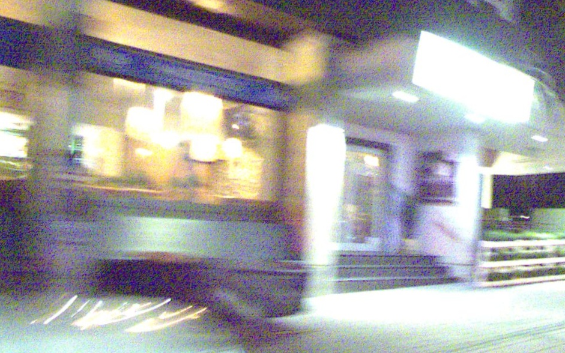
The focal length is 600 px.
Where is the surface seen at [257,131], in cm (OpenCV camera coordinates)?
(-41, -74, 1025)

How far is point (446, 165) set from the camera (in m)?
11.5

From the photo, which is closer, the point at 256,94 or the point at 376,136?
the point at 256,94

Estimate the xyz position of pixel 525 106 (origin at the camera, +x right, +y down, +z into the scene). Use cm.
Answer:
(423, -117, 1032)

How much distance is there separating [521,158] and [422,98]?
352 inches

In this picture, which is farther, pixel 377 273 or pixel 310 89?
pixel 377 273

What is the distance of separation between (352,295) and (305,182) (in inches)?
70.3

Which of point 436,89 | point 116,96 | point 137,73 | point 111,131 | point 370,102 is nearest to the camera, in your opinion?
point 137,73

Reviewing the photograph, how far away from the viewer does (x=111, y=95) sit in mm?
14891

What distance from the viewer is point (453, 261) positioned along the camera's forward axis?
11.2m

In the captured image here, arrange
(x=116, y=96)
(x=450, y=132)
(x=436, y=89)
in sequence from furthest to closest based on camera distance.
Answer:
(x=116, y=96) → (x=450, y=132) → (x=436, y=89)

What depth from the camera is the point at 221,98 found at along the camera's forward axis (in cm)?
925

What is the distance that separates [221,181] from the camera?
18150 mm

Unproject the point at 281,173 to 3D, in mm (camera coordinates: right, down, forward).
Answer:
(3, -34, 9497)

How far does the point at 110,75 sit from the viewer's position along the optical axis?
8.18 metres

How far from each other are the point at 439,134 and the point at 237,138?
420 cm

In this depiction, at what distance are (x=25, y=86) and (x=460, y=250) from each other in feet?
25.7

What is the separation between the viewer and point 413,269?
1048 cm

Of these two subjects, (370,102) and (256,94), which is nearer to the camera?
(256,94)

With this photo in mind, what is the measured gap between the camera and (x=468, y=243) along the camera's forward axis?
11.1 m

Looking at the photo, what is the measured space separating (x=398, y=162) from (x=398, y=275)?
2827mm

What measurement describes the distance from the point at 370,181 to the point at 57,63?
789 centimetres

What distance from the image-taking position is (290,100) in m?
9.50
